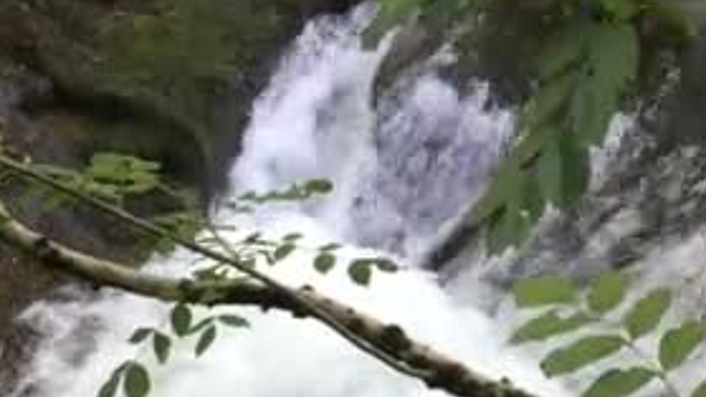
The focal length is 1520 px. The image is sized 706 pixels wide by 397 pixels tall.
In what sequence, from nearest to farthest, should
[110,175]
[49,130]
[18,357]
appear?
[110,175] → [18,357] → [49,130]

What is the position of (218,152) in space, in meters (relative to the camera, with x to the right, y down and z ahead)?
(-0.75, -0.25, 8.73)

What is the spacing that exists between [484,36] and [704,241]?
95.5 inches

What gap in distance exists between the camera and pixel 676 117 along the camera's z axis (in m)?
7.77

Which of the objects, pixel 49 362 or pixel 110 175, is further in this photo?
pixel 49 362

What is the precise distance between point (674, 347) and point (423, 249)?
23.1 ft

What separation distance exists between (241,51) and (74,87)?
1386mm

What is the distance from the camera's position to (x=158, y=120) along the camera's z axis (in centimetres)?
849

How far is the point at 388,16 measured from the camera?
132 centimetres

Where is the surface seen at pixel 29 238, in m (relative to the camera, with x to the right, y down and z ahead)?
(-0.44, 0.06, 2.12)

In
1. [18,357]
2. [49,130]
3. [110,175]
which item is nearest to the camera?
[110,175]

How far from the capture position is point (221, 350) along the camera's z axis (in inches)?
272

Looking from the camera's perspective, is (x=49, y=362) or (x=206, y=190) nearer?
(x=49, y=362)

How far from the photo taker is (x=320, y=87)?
967cm

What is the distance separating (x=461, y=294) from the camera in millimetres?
7674

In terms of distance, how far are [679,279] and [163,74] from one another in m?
3.41

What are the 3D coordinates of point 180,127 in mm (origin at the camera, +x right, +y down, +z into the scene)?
(-942, -387, 8548)

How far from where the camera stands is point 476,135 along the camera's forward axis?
338 inches

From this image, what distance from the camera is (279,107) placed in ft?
31.0

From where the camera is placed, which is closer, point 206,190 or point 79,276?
point 79,276

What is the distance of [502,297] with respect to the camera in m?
7.55

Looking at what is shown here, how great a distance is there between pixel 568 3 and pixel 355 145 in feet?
25.8

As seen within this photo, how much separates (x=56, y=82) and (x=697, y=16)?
136 inches
